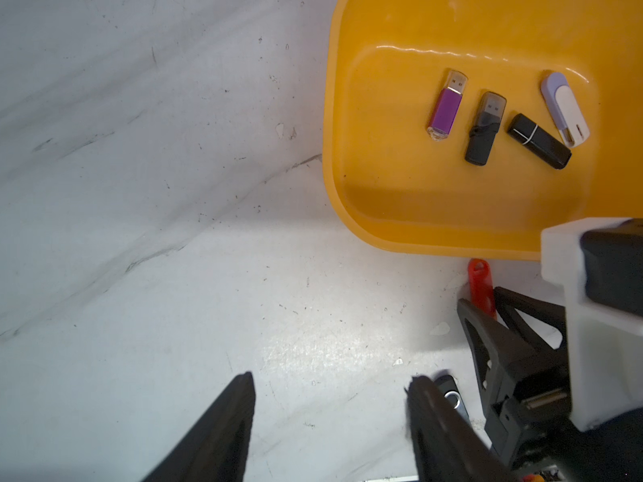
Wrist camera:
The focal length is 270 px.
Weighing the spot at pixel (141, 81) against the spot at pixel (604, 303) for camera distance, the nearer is the spot at pixel (604, 303).
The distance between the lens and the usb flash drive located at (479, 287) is 224 millimetres.
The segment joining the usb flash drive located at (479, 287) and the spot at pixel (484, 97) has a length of 147 millimetres.
